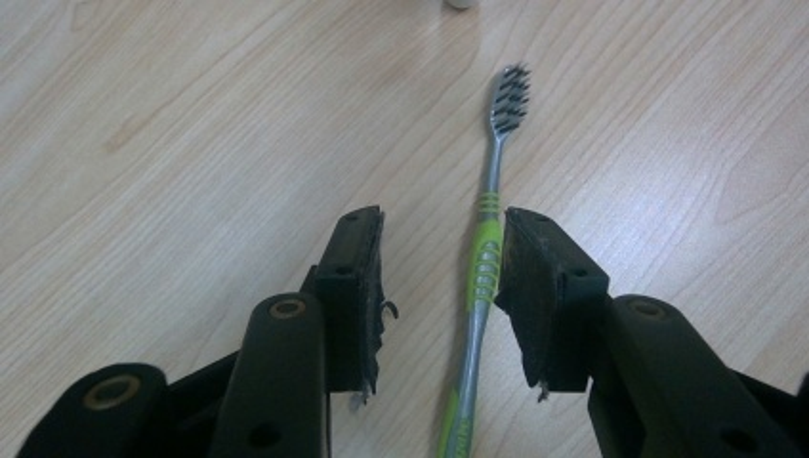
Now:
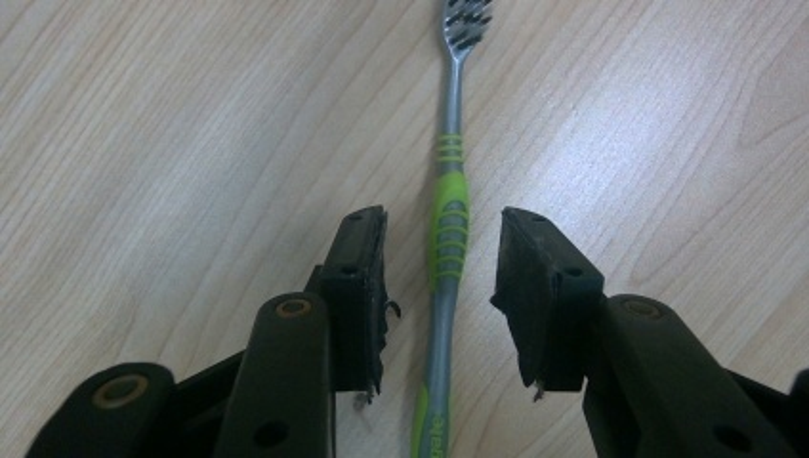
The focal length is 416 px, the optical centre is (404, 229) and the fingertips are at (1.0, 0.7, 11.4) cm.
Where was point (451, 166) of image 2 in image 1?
[489, 216]
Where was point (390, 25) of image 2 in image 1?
[450, 112]
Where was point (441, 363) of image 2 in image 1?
[471, 373]
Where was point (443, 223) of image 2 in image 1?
[480, 258]
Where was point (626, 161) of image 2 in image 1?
[626, 225]
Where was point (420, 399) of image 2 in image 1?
[450, 405]
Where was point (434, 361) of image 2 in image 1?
[464, 372]
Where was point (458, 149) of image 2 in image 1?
[495, 204]
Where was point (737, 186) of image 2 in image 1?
[716, 253]
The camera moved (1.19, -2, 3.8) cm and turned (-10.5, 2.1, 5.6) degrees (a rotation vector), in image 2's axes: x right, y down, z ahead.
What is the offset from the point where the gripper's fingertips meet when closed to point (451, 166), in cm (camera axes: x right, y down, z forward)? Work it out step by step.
Match in image 1: (489, 216)
Lens distortion: small
With the camera's turn undone = (489, 216) rotated by (10.5, -2.1, -5.6) degrees = (470, 131)
Disparity in y = 131 − 166 = -35 px
Pixels from centre = 131 − 229 = -98 px
Depth = (focal length × move down − pixels from centre × move ahead) ÷ disparity = (416 × (-2) − (-98) × 3.8) ÷ (-35) = (-832 − (-372.4)) ÷ (-35) = -459.6 ÷ (-35) = 13.1 cm
Right of the camera = (x − centre x) × depth ÷ focal length = (451 − 404) × 13.1 ÷ 416 = 1.5 cm
Down from the camera = (y − centre y) × depth ÷ focal length = (166 − 229) × 13.1 ÷ 416 = -2.0 cm
From the fingertips = (right, down, depth) − fingertips = (1.5, -2.0, 13.1) − (1.0, 0.7, 11.4) = (0.5, -2.7, 1.7) cm
Between the fingers? no
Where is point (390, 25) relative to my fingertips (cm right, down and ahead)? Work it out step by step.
Match in image 1: (450, 112)
Lens distortion: small
With the camera's turn undone = (450, 112) rotated by (10.5, -2.1, -5.6) degrees = (421, 21)
Disparity in x = 421 − 390 = 31 px
Pixels from centre = 421 − 404 = 17 px
Depth = (focal length × move right − pixels from centre × move ahead) ÷ disparity = (416 × 1.19 − 17 × 3.8) ÷ 31 = (495.04 − 64.6) ÷ 31 = 430.44 ÷ 31 = 13.9 cm
Right of the camera = (x − centre x) × depth ÷ focal length = (390 − 404) × 13.9 ÷ 416 = -0.5 cm
Down from the camera = (y − centre y) × depth ÷ focal length = (25 − 229) × 13.9 ÷ 416 = -6.8 cm
From the fingertips = (right, down, depth) − fingertips = (-0.5, -6.8, 13.9) − (1.0, 0.7, 11.4) = (-1.5, -7.5, 2.5) cm
Between the fingers? no
